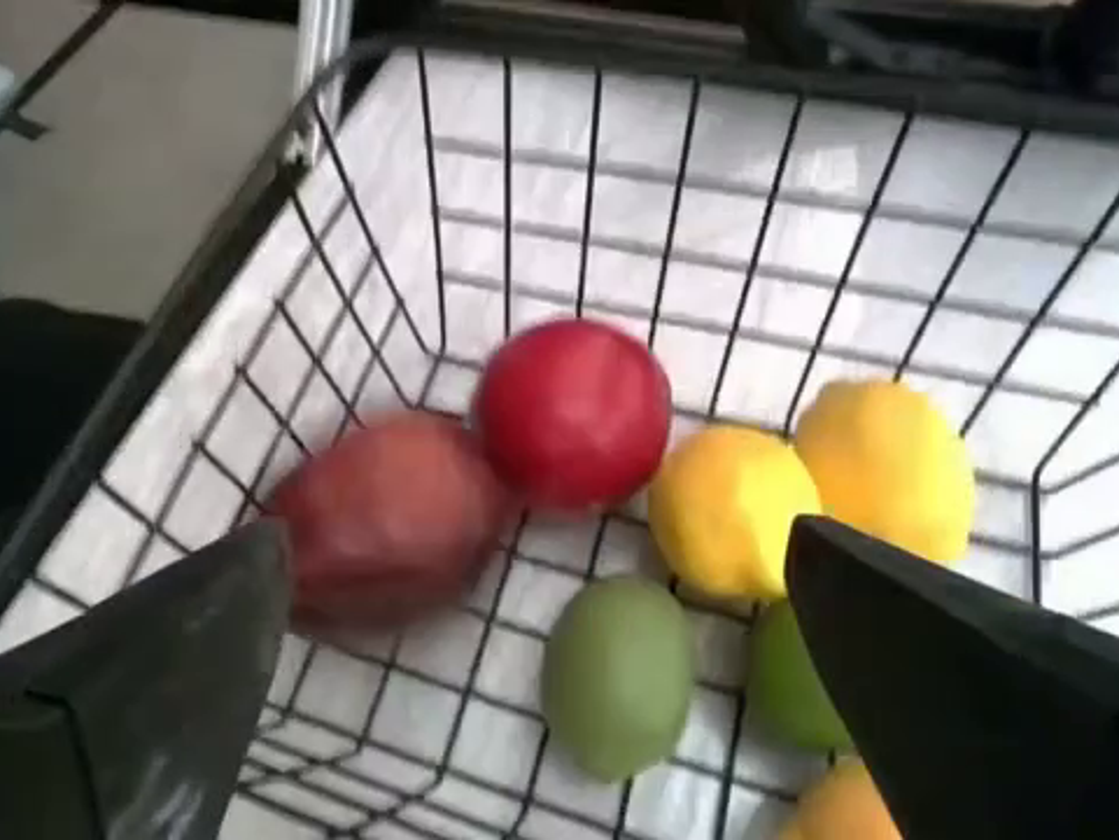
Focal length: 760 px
For the yellow lemon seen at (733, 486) to come late in a sideways sweep across the picture, which side should the sweep start on, right or left?
A) left B) right
A) left

If the robot kept only the left half of the image, would the yellow lemon still be visible?
A) yes B) no
B) no

